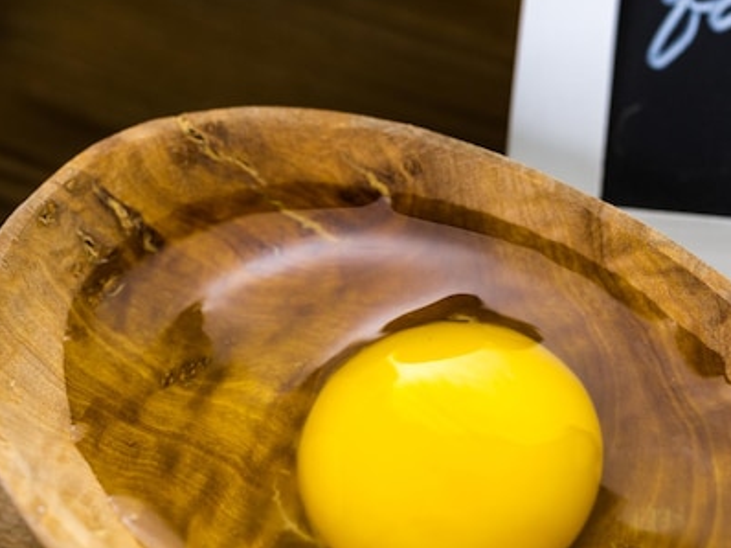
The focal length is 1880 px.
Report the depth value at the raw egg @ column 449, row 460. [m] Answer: roughly 0.253 m
